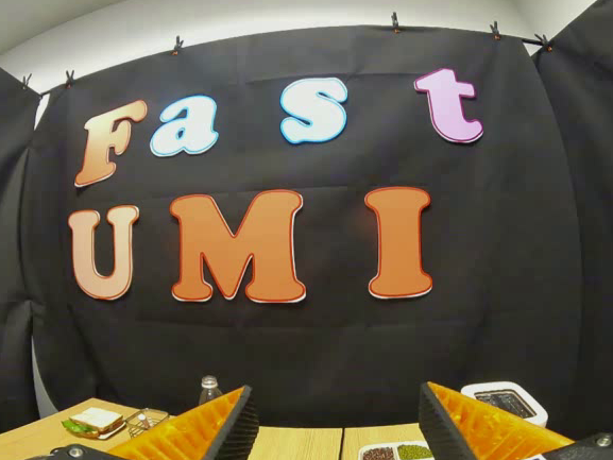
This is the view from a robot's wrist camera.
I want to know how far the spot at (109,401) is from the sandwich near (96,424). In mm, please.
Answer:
358 mm.
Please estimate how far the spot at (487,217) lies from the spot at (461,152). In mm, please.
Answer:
209 mm.
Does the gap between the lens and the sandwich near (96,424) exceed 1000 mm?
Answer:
No.
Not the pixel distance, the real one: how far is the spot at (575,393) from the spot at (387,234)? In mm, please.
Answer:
783 mm.
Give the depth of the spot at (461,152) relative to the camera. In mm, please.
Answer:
835 mm.
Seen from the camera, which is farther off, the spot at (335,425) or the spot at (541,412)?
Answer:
The spot at (335,425).
